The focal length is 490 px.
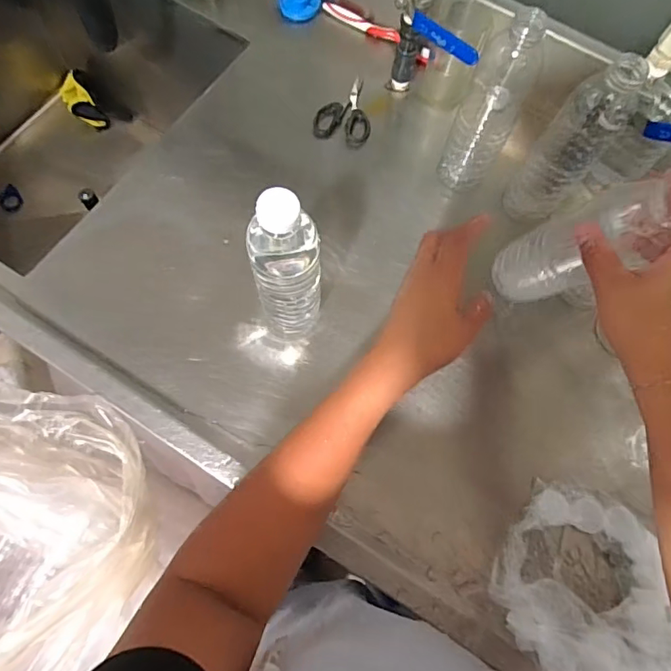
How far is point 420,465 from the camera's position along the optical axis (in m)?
0.50

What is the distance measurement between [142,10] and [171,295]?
19.95 inches

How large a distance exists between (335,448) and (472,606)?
232 mm

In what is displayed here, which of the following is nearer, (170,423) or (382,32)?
(170,423)

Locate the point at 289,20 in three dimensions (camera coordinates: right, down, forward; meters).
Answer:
(-0.065, -0.440, 0.683)

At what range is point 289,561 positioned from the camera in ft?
1.14

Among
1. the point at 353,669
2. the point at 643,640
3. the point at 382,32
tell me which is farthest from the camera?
the point at 382,32

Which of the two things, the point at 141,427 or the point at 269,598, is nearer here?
the point at 269,598

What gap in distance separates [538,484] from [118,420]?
0.43m

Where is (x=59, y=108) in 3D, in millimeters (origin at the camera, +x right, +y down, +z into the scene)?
(-578, -474, 1022)

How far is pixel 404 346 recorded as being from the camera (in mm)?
362

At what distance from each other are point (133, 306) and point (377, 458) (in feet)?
1.02

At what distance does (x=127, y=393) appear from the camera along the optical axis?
49.3 cm

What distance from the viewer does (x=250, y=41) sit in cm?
67.2

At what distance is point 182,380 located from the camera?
20.20 inches

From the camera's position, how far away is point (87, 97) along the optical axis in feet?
3.32

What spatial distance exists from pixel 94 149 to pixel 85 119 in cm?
6.3

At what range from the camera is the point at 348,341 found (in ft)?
1.77

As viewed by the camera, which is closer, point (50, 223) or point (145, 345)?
point (145, 345)

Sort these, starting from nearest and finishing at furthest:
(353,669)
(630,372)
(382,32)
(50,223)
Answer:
(353,669) < (630,372) < (382,32) < (50,223)

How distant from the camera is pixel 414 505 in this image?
48.6 cm

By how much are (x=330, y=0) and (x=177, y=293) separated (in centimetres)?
47.5

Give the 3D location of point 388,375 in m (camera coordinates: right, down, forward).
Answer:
(0.039, 0.030, 0.357)
